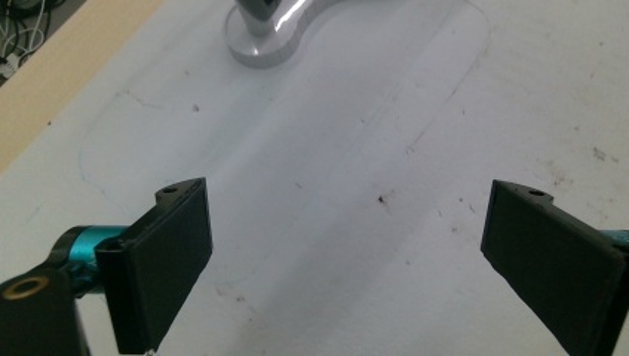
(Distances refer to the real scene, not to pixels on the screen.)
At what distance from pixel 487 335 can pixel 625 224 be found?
11.1 cm

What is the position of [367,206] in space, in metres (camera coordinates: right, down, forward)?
(0.036, 0.020, 0.215)

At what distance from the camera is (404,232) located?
0.208m

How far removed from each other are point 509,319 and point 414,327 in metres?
0.056

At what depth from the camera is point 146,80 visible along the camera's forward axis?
0.256 meters

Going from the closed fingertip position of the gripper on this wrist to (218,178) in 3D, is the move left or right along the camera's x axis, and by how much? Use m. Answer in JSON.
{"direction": "left", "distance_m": 0.078}

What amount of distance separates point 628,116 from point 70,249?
0.308m

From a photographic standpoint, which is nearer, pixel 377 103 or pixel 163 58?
pixel 377 103

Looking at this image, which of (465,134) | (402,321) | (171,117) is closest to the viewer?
(402,321)

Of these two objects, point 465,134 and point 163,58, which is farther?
point 163,58

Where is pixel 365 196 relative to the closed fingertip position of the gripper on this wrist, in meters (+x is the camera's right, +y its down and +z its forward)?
(0.025, 0.006, 0.104)

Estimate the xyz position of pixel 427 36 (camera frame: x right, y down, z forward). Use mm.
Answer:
(88, -108, 245)

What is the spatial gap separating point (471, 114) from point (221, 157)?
180 mm

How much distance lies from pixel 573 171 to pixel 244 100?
233mm

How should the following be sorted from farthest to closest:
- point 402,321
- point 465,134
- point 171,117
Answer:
1. point 171,117
2. point 465,134
3. point 402,321

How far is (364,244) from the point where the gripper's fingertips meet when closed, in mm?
105

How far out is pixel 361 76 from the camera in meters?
0.241

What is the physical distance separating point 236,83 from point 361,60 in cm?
9.8

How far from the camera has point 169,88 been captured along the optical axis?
25.3cm

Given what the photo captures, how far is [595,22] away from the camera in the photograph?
0.236 meters

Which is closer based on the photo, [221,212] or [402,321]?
[402,321]

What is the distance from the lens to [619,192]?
20.3 cm

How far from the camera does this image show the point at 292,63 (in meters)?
0.249

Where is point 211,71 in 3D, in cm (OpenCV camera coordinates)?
(-8.0, -8.3, 25.3)

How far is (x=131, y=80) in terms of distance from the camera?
25.8 cm

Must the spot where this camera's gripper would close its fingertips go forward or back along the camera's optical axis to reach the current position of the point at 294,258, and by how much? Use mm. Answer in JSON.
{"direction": "forward", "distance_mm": 97}

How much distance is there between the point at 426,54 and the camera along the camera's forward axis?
0.241 m
